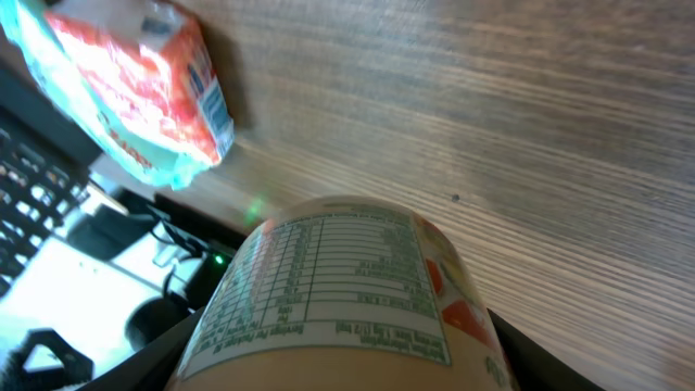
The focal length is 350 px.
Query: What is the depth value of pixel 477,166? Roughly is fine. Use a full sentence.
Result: In camera coordinates, pixel 477,166 has a depth of 126 millimetres.
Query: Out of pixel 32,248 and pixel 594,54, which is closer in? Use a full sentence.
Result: In the comparison between pixel 32,248 and pixel 594,54, the closer to the camera is pixel 594,54.
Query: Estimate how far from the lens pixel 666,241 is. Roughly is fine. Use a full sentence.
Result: The distance between the lens and pixel 666,241 is 112 millimetres.
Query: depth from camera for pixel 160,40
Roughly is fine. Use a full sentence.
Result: Pixel 160,40 has a depth from the camera of 125 millimetres.
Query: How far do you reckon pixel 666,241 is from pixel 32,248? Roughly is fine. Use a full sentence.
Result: Pixel 32,248 lies at a distance from pixel 666,241 of about 505 millimetres.
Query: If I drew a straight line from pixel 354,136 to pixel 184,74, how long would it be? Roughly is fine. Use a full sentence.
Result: Measured in 3D, the distance from pixel 354,136 to pixel 184,74 is 70 millimetres.
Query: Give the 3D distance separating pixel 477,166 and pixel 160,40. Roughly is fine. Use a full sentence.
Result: The 3D distance between pixel 477,166 and pixel 160,40 comes to 122 millimetres.
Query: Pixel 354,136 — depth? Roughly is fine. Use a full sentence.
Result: From where the picture was taken, pixel 354,136 is about 146 millimetres away.
